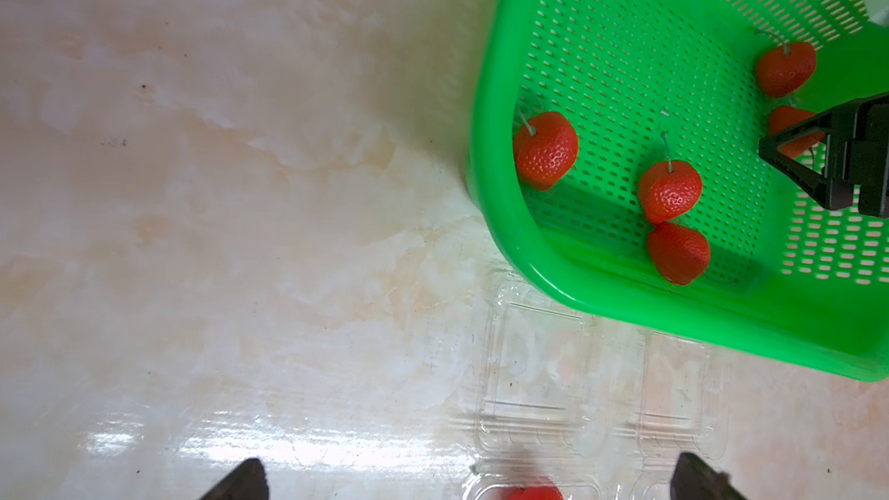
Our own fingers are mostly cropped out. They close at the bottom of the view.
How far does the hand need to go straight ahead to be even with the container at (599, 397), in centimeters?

15.5

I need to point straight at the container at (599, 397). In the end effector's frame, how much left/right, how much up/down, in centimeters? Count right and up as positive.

(10.0, -13.7)

